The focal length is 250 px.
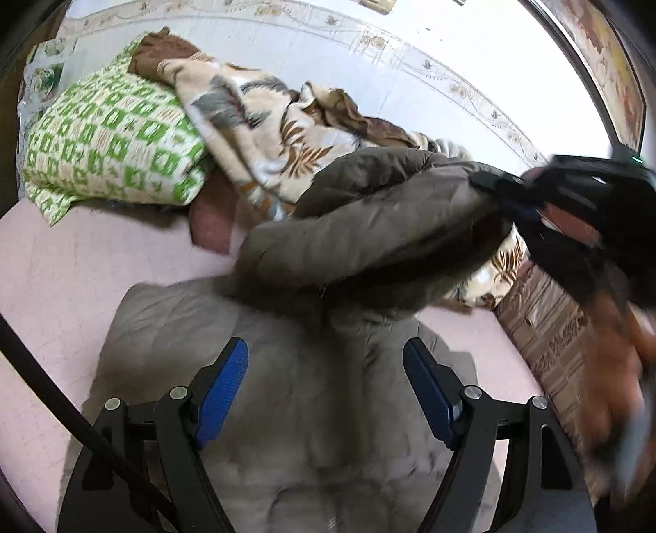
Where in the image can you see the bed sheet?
[82, 267]

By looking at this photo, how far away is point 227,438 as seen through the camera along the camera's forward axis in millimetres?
157

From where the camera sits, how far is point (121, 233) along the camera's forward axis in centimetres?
33.1

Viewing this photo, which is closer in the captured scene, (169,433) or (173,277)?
(169,433)

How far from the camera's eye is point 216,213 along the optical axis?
42.1 cm

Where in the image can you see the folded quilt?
(107, 140)

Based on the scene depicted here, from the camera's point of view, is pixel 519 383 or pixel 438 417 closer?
pixel 438 417

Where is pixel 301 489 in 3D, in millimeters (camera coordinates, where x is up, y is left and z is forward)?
(-195, 23, 167)

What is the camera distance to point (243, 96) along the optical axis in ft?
1.238

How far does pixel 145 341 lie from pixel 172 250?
24.8cm

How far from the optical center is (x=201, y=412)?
0.064 meters

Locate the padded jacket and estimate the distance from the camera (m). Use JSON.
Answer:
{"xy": [287, 410], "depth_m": 0.184}

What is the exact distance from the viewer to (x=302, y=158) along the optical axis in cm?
42.1

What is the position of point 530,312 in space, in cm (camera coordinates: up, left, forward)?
(-11.3, -59.7, 56.1)

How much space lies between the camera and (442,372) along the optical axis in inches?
3.42

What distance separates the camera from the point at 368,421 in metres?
0.208

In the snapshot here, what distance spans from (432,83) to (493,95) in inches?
9.83

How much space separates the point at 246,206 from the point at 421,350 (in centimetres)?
37.4

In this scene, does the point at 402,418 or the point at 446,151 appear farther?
the point at 446,151

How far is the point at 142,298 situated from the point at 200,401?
0.218 metres
